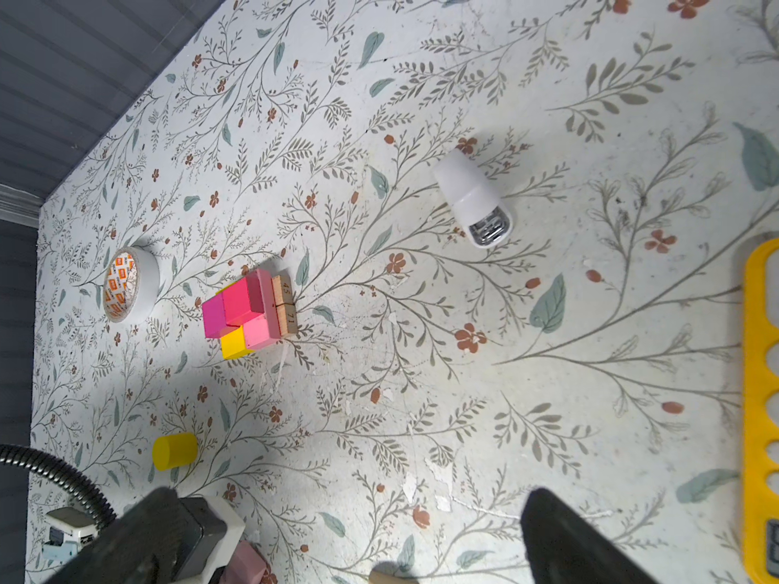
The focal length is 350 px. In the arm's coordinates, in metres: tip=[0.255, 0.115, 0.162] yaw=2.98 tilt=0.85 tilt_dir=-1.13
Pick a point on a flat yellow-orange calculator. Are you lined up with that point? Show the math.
Flat yellow-orange calculator: pixel (753, 325)
Where the gripper would land if lowered vertically: (480, 434)
Error right in the picture ≈ 0.124 m
Error up in the picture ≈ 0.054 m
Picture right, in the arm's axes = (cos(yaw), sin(yaw)) = (cos(2.98), sin(2.98)) = (-0.987, 0.161)
Picture up, in the arm's axes = (-sin(yaw), cos(yaw)) = (-0.161, -0.987)
Move = error right × picture right + error up × picture up = 0.124 × (-0.987, 0.161) + 0.054 × (-0.161, -0.987) = (-0.131, -0.033) m
Goal = tip + move = (0.255, 0.115) + (-0.131, -0.033) = (0.124, 0.082) m
Distance to move = √((-0.131)² + (-0.033)²) = 0.135 m
Lined up (within 0.02 m)? 0.135 ≥ 0.02, so no
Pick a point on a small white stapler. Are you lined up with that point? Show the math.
Small white stapler: pixel (470, 197)
Where the gripper would land if lowered vertically: (480, 434)
Error right in the picture ≈ 0.015 m, ignoring height (the point only appears left of the landing spot because of the viewpoint)
Error up in the picture ≈ 0.124 m
Picture right, in the arm's axes = (cos(yaw), sin(yaw)) = (cos(2.98), sin(2.98)) = (-0.987, 0.161)
Picture up, in the arm's axes = (-sin(yaw), cos(yaw)) = (-0.161, -0.987)
Move = error right × picture right + error up × picture up = 0.015 × (-0.987, 0.161) + 0.124 × (-0.161, -0.987) = (-0.035, -0.120) m
Goal = tip + move = (0.255, 0.115) + (-0.035, -0.120) = (0.220, -0.005) m
Distance to move = √((-0.035)² + (-0.120)²) = 0.125 m
Lined up (within 0.02 m)? 0.125 ≥ 0.02, so no
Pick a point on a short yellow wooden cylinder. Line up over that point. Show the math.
Short yellow wooden cylinder: pixel (175, 451)
Where the gripper would land if lowered vertically: (480, 434)
Error right in the picture ≈ -0.285 m
Error up in the picture ≈ -0.031 m
Picture right, in the arm's axes = (cos(yaw), sin(yaw)) = (cos(2.98), sin(2.98)) = (-0.987, 0.161)
Picture up, in the arm's axes = (-sin(yaw), cos(yaw)) = (-0.161, -0.987)
Move = error right × picture right + error up × picture up = -0.285 × (-0.987, 0.161) + (-0.031) × (-0.161, -0.987) = (0.286, -0.015) m
Goal = tip + move = (0.255, 0.115) + (0.286, -0.015) = (0.541, 0.100) m
Distance to move = √(0.286² + (-0.015)²) = 0.286 m
Lined up already (within 0.02 m)? 0.286 ≥ 0.02, so no
